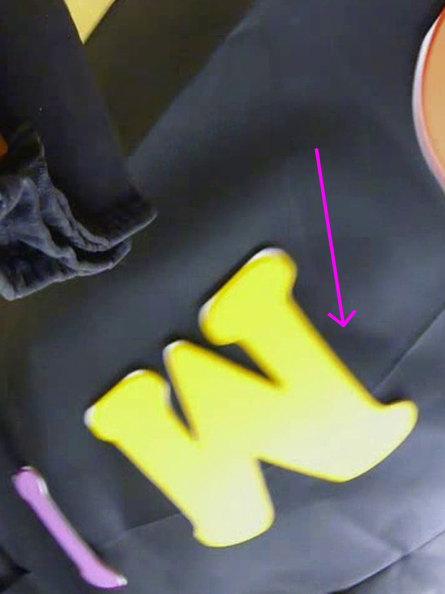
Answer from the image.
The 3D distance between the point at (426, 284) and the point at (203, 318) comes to 24.5 cm.
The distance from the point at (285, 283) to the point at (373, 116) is 17.2 cm.
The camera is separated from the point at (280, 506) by 44.7 cm.
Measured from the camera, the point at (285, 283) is 36.5 cm away.
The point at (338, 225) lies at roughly 33.7 cm from the camera.
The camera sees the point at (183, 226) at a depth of 37.5 cm.
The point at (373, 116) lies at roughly 30.0 cm from the camera.
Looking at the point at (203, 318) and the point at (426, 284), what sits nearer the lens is the point at (426, 284).
